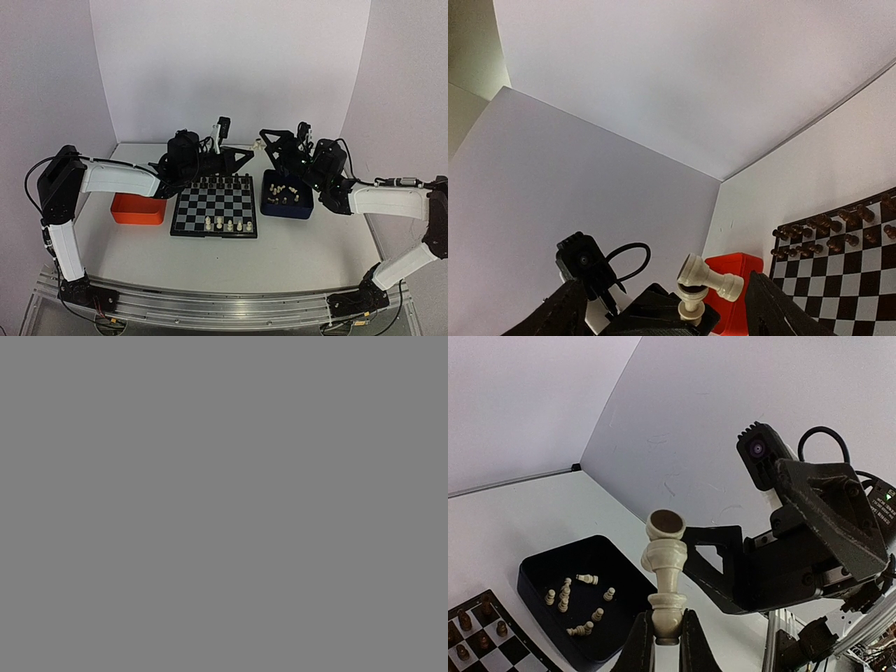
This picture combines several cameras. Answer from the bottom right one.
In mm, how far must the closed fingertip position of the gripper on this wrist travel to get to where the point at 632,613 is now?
334

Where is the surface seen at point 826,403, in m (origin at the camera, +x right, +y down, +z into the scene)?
(0.370, -0.223, 0.433)

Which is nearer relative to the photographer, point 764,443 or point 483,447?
point 764,443

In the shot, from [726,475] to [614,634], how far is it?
0.431 m

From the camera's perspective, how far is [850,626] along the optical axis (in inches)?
12.37

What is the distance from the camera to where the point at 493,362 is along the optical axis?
298 millimetres

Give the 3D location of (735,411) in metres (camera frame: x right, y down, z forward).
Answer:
(0.167, -0.213, 0.527)

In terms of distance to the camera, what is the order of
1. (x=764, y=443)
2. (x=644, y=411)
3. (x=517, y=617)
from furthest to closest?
(x=644, y=411), (x=517, y=617), (x=764, y=443)

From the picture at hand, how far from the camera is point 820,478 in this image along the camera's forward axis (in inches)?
3.59

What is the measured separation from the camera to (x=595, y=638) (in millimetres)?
311

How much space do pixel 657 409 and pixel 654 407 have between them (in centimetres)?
1.3

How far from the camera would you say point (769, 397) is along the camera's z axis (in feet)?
1.597

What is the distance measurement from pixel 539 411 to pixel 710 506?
48.0 cm

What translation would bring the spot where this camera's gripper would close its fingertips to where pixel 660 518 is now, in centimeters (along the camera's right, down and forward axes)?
(-0.2, -4.5, 0.8)

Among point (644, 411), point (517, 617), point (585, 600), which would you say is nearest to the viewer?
point (517, 617)

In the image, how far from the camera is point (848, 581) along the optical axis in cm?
11.0

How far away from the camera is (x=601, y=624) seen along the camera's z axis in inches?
13.27

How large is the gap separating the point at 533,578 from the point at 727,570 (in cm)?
31.6

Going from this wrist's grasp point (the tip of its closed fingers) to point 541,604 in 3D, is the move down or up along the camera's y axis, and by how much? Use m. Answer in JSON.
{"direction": "down", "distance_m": 0.083}

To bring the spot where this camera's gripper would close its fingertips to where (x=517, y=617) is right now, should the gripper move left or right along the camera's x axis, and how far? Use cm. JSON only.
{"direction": "left", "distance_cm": 21.2}

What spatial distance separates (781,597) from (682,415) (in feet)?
1.739

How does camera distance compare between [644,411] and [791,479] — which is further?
[644,411]

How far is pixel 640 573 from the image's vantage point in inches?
15.88

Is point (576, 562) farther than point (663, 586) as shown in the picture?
Yes

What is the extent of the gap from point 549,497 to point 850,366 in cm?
78.8

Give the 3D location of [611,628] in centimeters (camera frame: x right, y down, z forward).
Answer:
(-8.7, 20.7, 34.0)

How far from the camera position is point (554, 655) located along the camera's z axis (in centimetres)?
25.5
